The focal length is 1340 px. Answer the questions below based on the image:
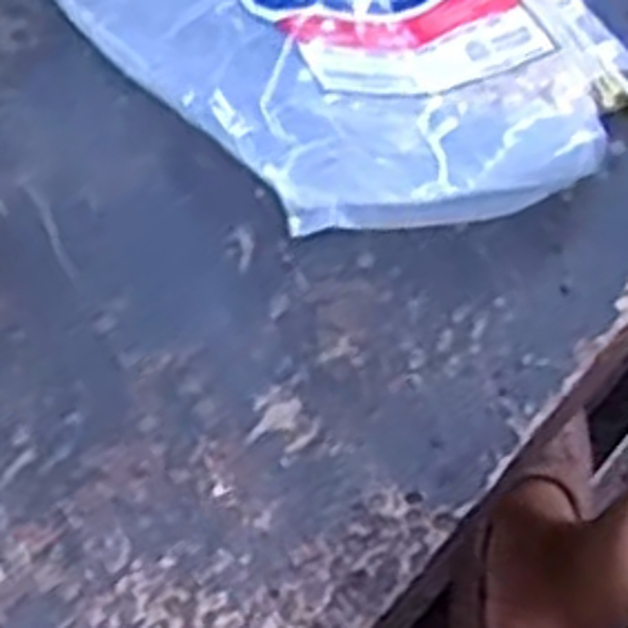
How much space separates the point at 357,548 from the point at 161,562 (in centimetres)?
6.9

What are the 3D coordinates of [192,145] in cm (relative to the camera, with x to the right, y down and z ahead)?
(-5.1, -7.0, 57.0)

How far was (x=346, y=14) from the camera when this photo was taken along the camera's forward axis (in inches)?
22.94

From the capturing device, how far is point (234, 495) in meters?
0.483

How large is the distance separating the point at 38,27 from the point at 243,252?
0.154 m

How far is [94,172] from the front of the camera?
563 millimetres

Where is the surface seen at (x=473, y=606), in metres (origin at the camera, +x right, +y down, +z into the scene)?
(0.101, 0.186, 0.841)

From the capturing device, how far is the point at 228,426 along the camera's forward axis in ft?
1.632

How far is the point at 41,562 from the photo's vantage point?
46.3 centimetres

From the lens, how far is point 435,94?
555mm

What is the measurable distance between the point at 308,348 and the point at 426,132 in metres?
0.098

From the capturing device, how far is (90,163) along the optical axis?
1.857 feet

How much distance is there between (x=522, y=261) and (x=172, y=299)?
143 millimetres

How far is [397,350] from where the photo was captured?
20.50 inches

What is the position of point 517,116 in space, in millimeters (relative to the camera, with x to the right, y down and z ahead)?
(85, -82, 565)

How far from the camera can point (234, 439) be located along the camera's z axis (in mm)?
495
